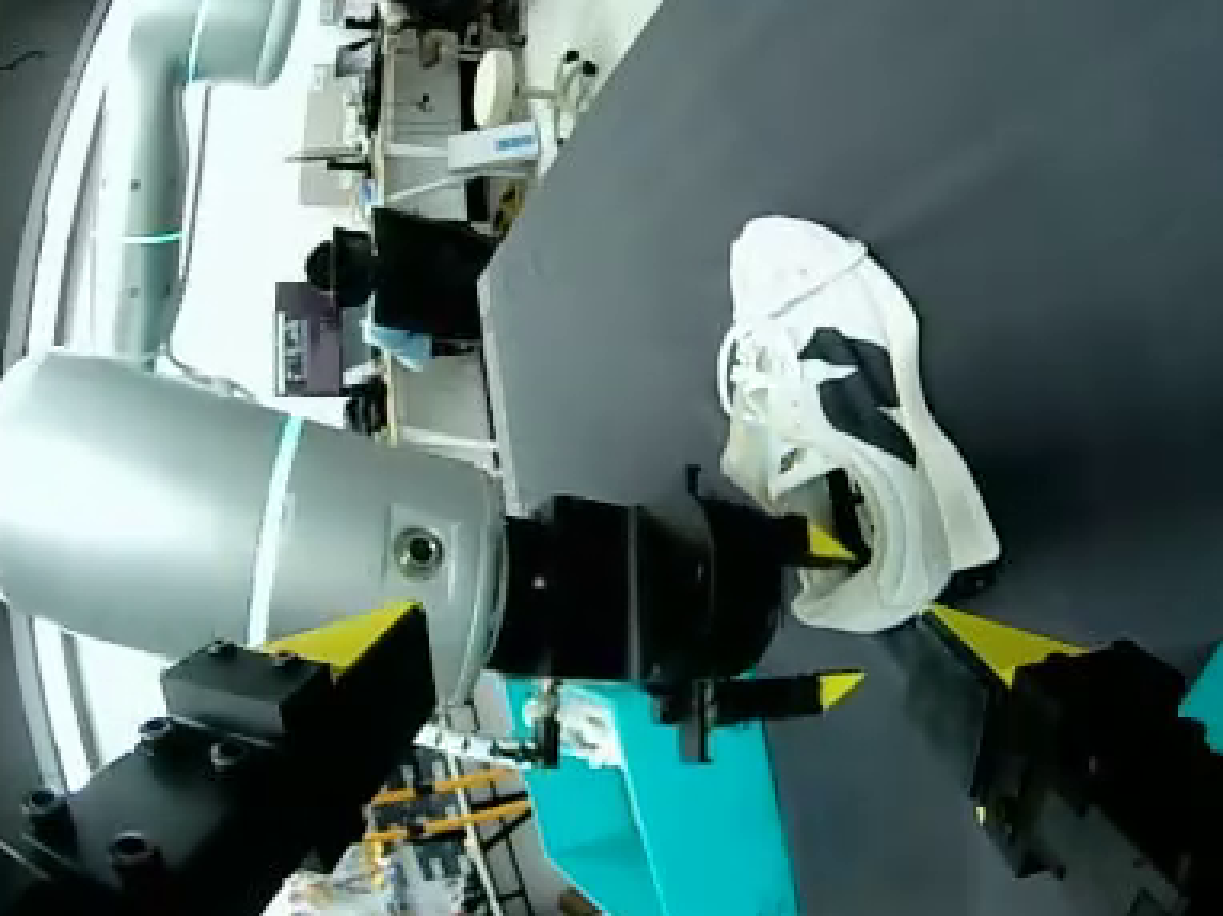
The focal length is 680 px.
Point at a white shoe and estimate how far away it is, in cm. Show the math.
Pixel: (818, 376)
Endpoints: (726, 458), (921, 387)
Size in pixels = √((921 - 726)² + (458 - 387)²) = 208 px
True size ≈ 12.8 cm
Depth = focal length · true size / size in pixels = 680 · 12.8 / 208 = 41.8 cm
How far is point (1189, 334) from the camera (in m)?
0.256
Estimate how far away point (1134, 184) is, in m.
0.276
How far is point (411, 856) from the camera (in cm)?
241.3
